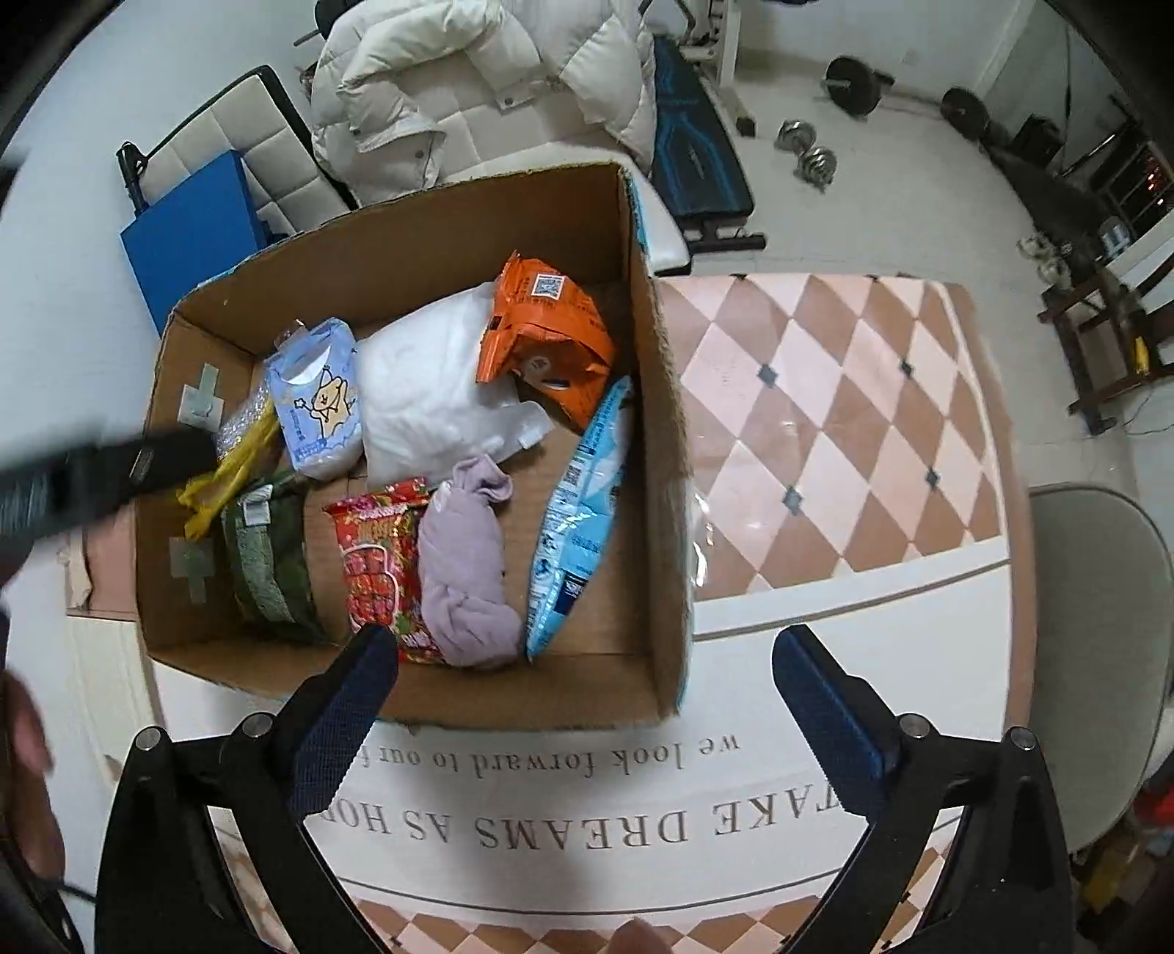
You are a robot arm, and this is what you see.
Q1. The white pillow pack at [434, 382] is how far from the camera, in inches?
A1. The camera sees the white pillow pack at [434, 382] at a depth of 8.5 in.

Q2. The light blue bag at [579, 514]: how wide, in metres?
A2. In reality, the light blue bag at [579, 514] is 0.035 m wide.

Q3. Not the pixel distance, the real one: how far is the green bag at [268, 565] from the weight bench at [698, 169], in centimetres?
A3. The distance from the green bag at [268, 565] to the weight bench at [698, 169] is 121.5 cm.

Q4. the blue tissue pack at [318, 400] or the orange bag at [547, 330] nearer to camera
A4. For the blue tissue pack at [318, 400] versus the orange bag at [547, 330], closer to the camera is the orange bag.

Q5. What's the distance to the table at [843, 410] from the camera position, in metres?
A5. Looking through the camera, the table at [843, 410] is about 0.255 m away.

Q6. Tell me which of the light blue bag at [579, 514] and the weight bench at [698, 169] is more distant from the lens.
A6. Measured from the camera, the farther of the light blue bag at [579, 514] and the weight bench at [698, 169] is the weight bench.

